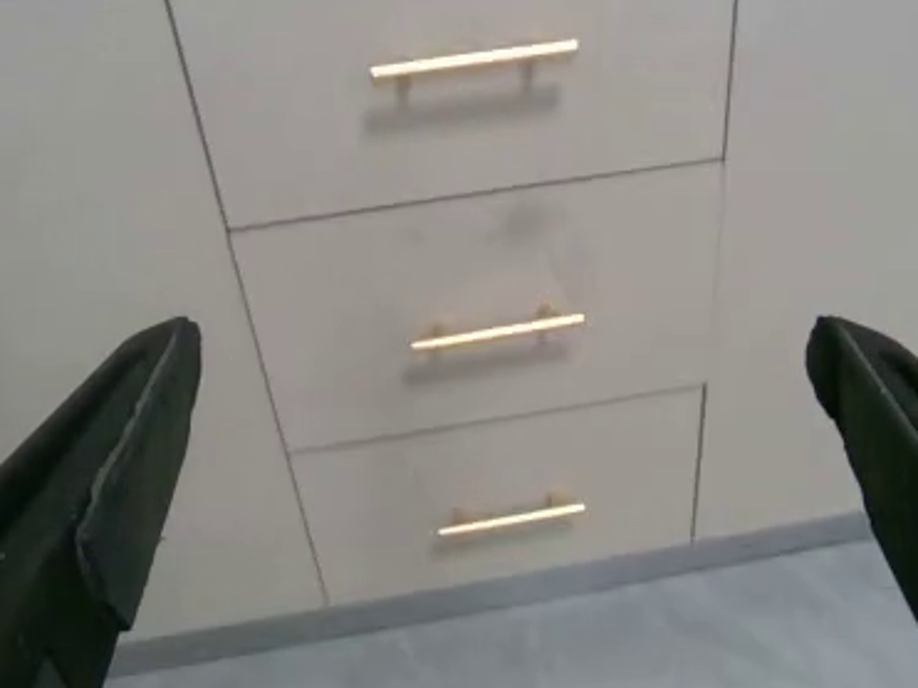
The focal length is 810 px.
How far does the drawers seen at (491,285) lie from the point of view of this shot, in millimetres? 684 millimetres
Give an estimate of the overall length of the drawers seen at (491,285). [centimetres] 39.2 centimetres
